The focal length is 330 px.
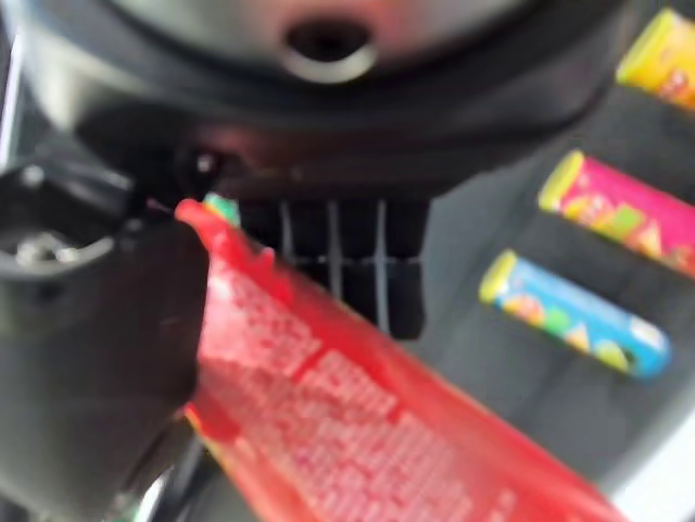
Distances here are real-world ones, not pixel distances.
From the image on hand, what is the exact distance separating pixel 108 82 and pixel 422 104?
0.137 ft

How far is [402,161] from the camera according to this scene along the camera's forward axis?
5.6cm

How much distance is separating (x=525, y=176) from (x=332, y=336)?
1.418 feet

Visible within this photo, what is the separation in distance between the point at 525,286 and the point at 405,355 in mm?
310

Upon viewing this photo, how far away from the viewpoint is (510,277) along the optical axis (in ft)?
1.136

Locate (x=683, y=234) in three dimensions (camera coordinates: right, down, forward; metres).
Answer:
(0.329, -0.037, 0.317)

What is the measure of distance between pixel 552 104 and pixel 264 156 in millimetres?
45

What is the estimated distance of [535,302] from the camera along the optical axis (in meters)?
0.345

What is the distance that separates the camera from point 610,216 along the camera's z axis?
32.9cm

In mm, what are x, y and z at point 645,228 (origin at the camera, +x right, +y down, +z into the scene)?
(296, -43, 324)

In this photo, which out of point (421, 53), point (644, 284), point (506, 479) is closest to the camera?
point (421, 53)

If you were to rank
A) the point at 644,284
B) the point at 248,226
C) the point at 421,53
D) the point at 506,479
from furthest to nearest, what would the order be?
the point at 644,284 > the point at 248,226 > the point at 506,479 > the point at 421,53

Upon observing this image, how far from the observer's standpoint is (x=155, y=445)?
0.239ft

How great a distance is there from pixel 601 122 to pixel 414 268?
16.16 inches

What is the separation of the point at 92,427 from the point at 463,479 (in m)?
0.069

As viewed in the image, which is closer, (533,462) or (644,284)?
(533,462)

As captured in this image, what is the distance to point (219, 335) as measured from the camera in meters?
0.084

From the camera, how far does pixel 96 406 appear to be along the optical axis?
0.056 m

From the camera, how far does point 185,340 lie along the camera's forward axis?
2.63 inches

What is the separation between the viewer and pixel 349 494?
0.218 feet

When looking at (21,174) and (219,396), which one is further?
(219,396)

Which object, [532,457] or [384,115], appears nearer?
[384,115]

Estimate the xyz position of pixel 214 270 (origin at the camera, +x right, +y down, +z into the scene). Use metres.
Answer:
(-0.037, -0.001, 0.092)
